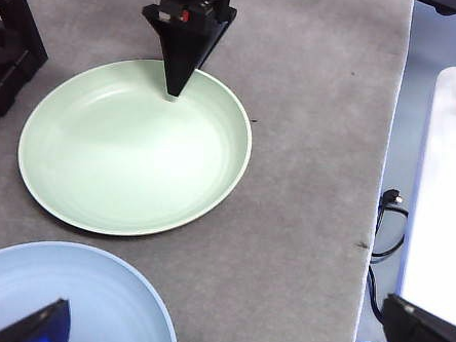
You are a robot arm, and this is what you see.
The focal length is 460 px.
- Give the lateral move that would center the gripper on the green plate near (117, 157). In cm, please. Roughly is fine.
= left 10
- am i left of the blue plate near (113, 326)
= No
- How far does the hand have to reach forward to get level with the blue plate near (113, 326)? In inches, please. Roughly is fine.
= 7
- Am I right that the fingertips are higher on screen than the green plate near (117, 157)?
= No
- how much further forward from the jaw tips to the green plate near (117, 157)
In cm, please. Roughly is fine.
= 30
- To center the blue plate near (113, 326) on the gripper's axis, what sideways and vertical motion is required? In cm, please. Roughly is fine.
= left 8, down 12
